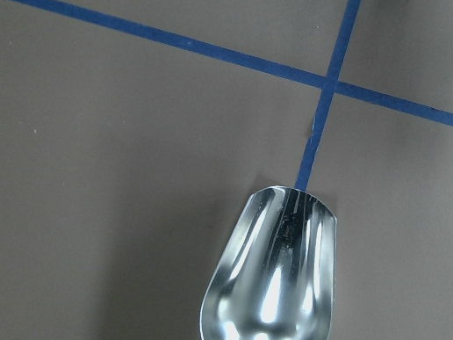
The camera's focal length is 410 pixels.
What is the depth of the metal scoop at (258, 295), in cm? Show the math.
Physical size ≈ 9.6 cm
Edge pixels: (208, 287), (332, 307)
Apparent size = √((332 − 208)² + (307 − 287)²) = 126 px
Distance from the camera = focal length × physical size ÷ apparent size = 410 × 9.6 ÷ 126 = 31.2 cm
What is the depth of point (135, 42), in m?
0.33
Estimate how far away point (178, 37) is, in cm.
32.5
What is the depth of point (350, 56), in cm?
32.9
